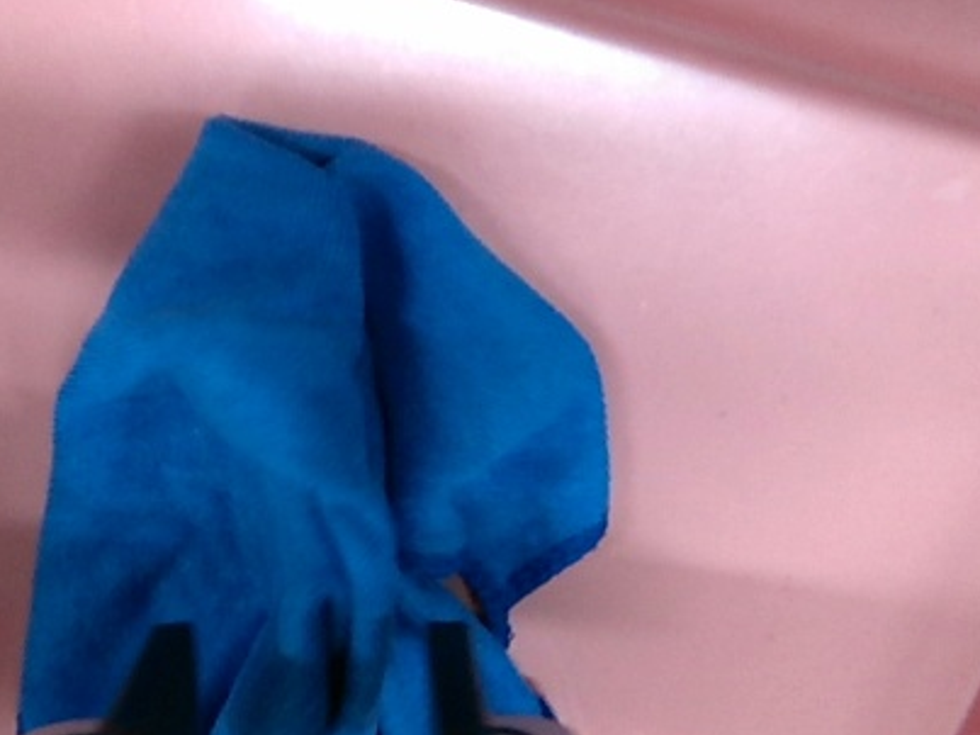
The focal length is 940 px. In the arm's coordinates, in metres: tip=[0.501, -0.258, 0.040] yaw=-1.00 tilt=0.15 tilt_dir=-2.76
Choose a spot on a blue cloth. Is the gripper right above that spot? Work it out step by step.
Blue cloth: pixel (324, 412)
Where the gripper would land: (308, 672)
Offset right in the image ≈ 0.004 m
Offset up in the image ≈ 0.046 m
Image right, in the arm's axes = (cos(yaw), sin(yaw)) = (cos(-1.00), sin(-1.00)) = (0.540, -0.841)
Image up, in the arm's axes = (-sin(yaw), cos(yaw)) = (0.841, 0.540)
Move = offset right * image right + offset up * image up = 0.004 * (0.540, -0.841) + 0.046 * (0.841, 0.540) = (0.041, 0.021) m
Goal = tip + move = (0.501, -0.258) + (0.041, 0.021) = (0.542, -0.237) m
Distance to move = sqrt(0.041^2 + 0.021^2) = 0.046 m
Lined up (within 0.02 m)? 0.046 >= 0.02, so no
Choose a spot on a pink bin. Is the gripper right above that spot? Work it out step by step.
Pink bin: pixel (767, 57)
Where the gripper would land: (308, 672)
Offset right in the image ≈ 0.083 m
Offset up in the image ≈ 0.103 m
Image right, in the arm's axes = (cos(yaw), sin(yaw)) = (cos(-1.00), sin(-1.00)) = (0.540, -0.841)
Image up, in the arm's axes = (-sin(yaw), cos(yaw)) = (0.841, 0.540)
Move = offset right * image right + offset up * image up = 0.083 * (0.540, -0.841) + 0.103 * (0.841, 0.540) = (0.131, -0.014) m
Goal = tip + move = (0.501, -0.258) + (0.131, -0.014) = (0.632, -0.272) m
Distance to move = sqrt(0.131^2 + (-0.014)^2) = 0.132 m
Lined up (within 0.02 m)? 0.132 >= 0.02, so no
